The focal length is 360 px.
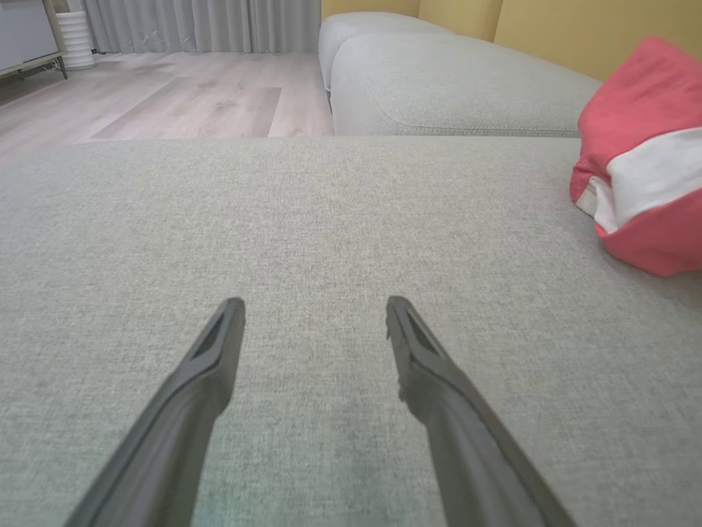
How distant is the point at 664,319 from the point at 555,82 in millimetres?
715

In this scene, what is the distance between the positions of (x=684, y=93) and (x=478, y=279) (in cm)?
15.1

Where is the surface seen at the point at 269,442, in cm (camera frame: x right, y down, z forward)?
(-2.9, 6.3, 12.1)

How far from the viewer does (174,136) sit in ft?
4.614

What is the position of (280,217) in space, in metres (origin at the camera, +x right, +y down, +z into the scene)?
(-0.045, -0.029, 0.224)

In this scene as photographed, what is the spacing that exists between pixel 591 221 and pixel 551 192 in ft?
0.122

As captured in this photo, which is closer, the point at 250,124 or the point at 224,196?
the point at 224,196

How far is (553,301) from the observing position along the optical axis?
179 millimetres

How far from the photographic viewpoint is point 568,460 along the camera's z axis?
4.98 inches

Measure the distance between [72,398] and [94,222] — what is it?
13.4 cm

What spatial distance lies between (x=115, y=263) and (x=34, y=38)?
2.762 meters

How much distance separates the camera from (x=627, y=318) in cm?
17.4

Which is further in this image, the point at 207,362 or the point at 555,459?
the point at 555,459

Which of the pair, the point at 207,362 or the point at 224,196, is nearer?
the point at 207,362

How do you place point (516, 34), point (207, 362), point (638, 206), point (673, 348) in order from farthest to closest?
point (516, 34)
point (638, 206)
point (673, 348)
point (207, 362)

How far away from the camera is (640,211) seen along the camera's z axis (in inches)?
7.22

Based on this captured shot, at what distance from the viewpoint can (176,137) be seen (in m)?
1.408

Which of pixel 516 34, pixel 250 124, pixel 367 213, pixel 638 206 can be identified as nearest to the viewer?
pixel 638 206

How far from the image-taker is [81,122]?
150.9cm

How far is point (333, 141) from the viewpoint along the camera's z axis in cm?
35.0

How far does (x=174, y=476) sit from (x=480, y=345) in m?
0.132

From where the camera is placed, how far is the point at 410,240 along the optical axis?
0.210 m

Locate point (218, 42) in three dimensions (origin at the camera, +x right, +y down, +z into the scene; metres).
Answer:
(-1.168, -1.958, 3.097)
